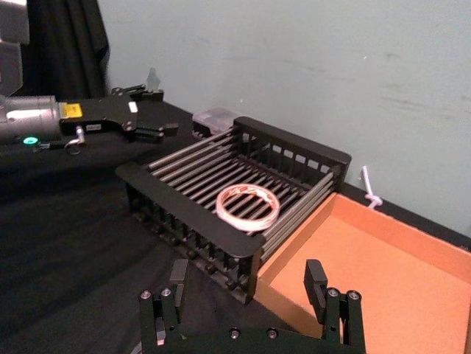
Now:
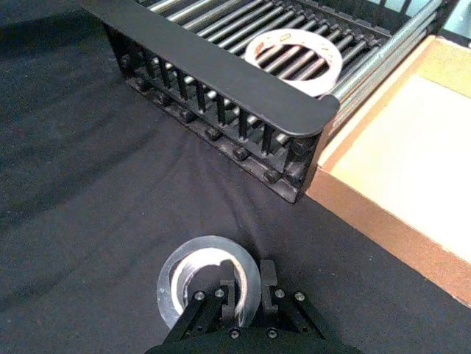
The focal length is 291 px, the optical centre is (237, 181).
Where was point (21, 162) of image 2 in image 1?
[49, 272]
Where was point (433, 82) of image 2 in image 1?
[342, 220]
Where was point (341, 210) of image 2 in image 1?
[275, 309]
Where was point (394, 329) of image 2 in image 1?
out of view
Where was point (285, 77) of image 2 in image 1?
[243, 216]
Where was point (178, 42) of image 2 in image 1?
[174, 199]
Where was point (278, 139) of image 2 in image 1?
[235, 259]
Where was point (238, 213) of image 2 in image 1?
[206, 311]
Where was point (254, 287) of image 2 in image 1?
out of view
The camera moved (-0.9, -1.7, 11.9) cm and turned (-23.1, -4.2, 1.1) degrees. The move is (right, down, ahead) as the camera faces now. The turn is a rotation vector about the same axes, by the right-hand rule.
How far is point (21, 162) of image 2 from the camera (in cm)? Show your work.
In image 1: (49, 272)
Lens distortion: small
With the camera's turn undone = (49, 272) rotated by (23.1, 4.2, -1.1) degrees = (86, 154)
Shift in x = 86 - 21 = 65 px
Pixels from centre = 86 - 237 = -151 px
Depth = (focal length × move right - pixels from centre × move ahead) / shift = (291 × (-0.9) - (-151) × 11.9) / 65 = (-261.9 - (-1796.9)) / 65 = 1535 / 65 = 23.6 cm
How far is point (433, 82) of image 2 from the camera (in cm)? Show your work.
In image 1: (342, 220)
Lens distortion: small
With the camera's turn undone = (342, 220) rotated by (23.1, 4.2, -1.1) degrees = (370, 97)
Shift in x = 370 - 433 = -63 px
Pixels from centre = 370 - 237 = 133 px
Depth = (focal length × move right - pixels from centre × move ahead) / shift = (291 × (-0.9) - 133 × 11.9) / (-63) = (-261.9 - 1582.7) / (-63) = -1844.6 / (-63) = 29.3 cm
